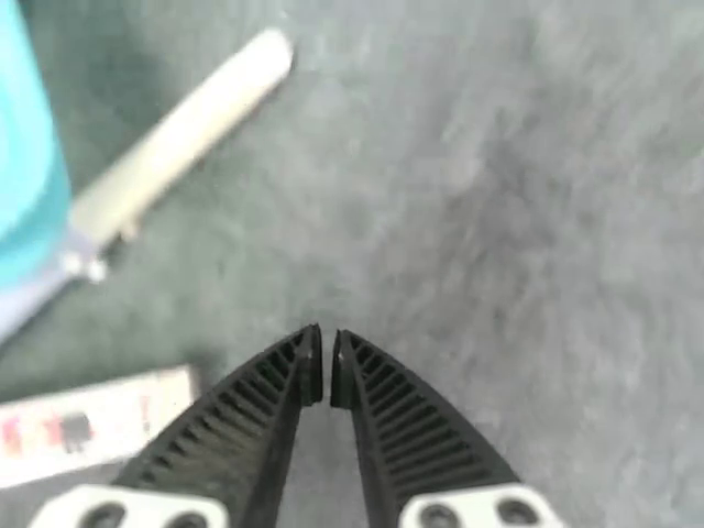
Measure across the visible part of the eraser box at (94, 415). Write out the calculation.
Real size ≈ 1.7 cm
Endpoints: (88, 387), (104, 462)
Size in pixels = √((104 − 88)² + (462 − 387)²) = 77 px
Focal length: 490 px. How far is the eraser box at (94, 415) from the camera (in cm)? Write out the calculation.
Distance = focal length × real size / size in pixels = 490 × 1.7 / 77 = 10.8 cm
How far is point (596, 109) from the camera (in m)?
0.156
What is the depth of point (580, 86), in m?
0.155
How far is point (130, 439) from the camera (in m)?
0.113
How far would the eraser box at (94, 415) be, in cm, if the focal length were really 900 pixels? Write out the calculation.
Distance = focal length × real size / size in pixels = 900 × 1.7 / 77 = 19.9 cm
